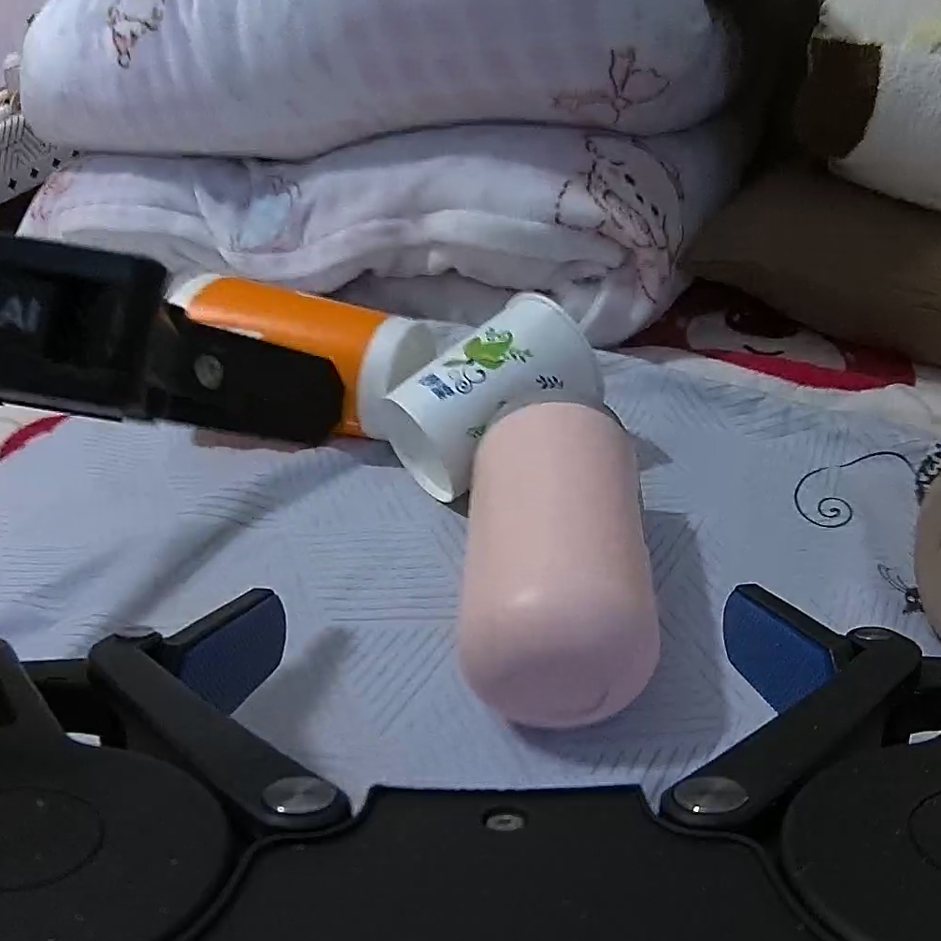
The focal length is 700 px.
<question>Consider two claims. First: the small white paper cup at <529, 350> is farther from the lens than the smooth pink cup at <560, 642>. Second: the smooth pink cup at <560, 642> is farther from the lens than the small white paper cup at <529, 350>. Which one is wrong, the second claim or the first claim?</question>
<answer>The second claim.</answer>
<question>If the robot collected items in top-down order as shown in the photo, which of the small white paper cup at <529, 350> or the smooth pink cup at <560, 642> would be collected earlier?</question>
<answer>The small white paper cup.</answer>
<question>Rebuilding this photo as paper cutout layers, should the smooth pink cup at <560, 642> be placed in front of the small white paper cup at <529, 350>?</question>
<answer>Yes.</answer>
